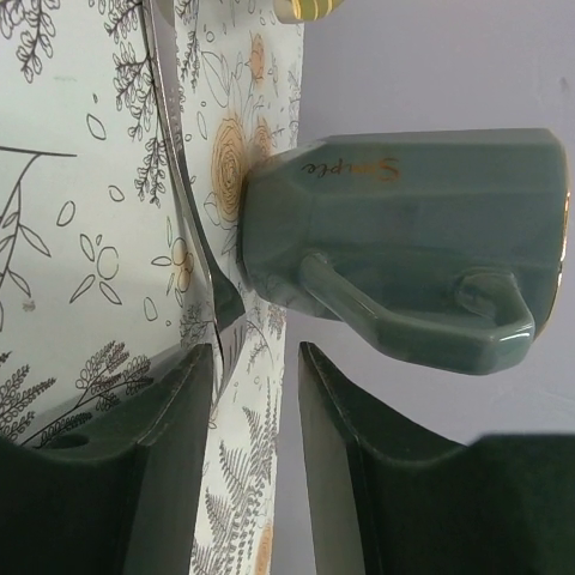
- Suppose the picture is shown in a mirror. Does the mug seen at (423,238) then appear on the right?
= no
- Which edge of the photo, left or right, is the mug farther from?
= left
